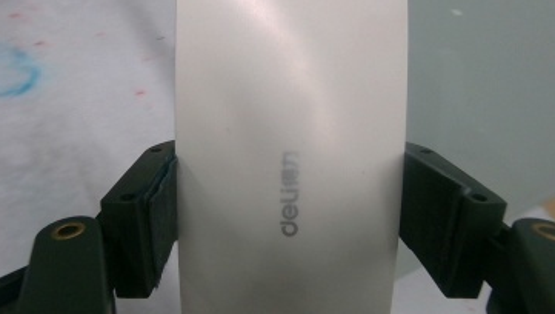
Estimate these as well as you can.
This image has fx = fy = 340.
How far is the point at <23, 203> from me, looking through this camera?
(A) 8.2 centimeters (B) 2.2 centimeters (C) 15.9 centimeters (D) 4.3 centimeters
C

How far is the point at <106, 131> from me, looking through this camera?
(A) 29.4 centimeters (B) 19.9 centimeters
B

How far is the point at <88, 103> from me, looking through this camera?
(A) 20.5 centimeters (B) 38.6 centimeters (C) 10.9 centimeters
A

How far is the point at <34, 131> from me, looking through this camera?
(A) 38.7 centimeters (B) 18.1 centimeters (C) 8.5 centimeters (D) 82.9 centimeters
B

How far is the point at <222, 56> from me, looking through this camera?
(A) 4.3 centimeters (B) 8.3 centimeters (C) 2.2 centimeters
B

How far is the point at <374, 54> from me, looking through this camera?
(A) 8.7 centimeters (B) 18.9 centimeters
A

